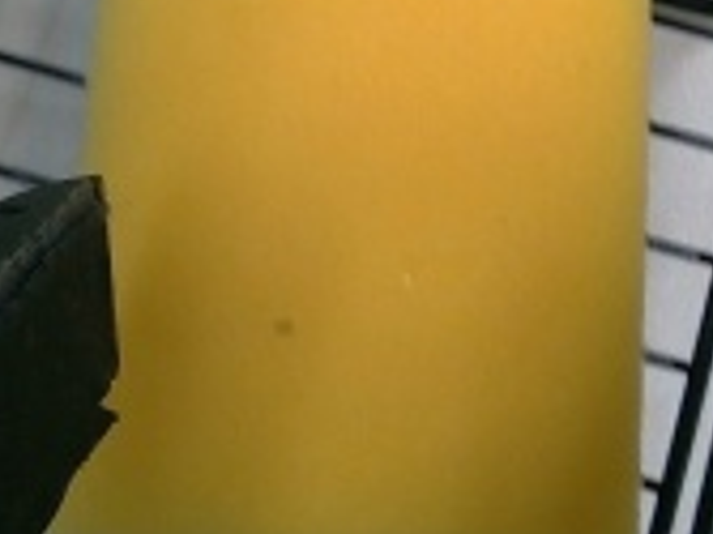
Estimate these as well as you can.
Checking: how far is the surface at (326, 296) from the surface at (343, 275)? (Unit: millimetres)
4 millimetres
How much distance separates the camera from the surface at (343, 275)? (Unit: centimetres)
12.1 centimetres
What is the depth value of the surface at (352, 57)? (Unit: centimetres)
12.2 centimetres
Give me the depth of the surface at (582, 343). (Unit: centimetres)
11.9 centimetres
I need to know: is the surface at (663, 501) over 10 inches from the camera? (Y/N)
N
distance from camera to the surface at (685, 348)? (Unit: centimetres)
17.4 centimetres
